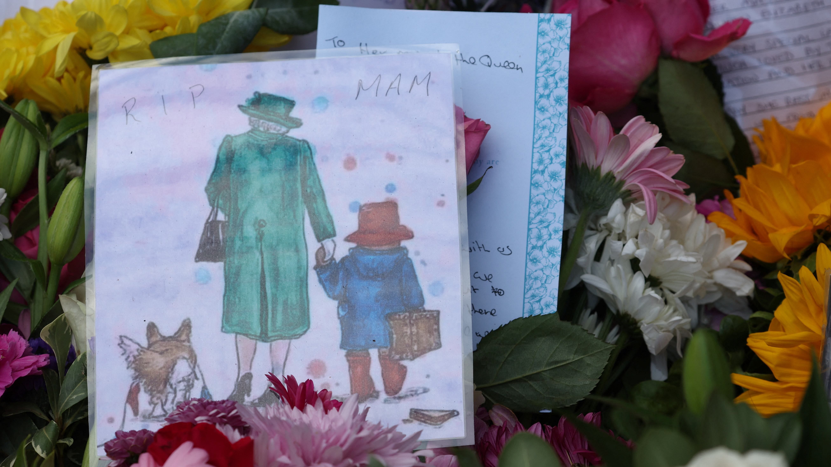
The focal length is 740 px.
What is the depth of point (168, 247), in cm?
35.1
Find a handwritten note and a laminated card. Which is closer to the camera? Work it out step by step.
Handwritten note: at (509, 147), depth ≈ 39.3 cm
Laminated card: at (280, 235), depth ≈ 35.5 cm
Comparison: 35.5 < 39.3
Answer: laminated card
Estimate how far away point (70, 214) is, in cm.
36.3
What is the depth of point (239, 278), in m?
0.35
